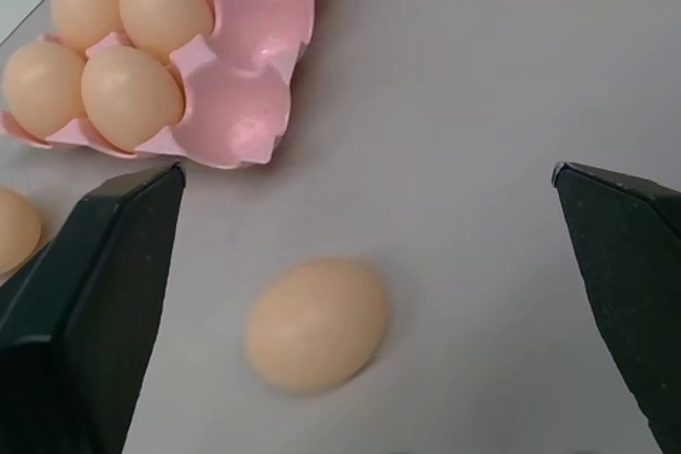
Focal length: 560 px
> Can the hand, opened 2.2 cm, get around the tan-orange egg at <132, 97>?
nope
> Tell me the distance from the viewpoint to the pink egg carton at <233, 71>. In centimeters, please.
23.7 cm
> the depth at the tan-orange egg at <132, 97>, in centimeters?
22.2 cm
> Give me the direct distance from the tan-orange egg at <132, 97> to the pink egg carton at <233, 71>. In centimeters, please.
4.3 cm
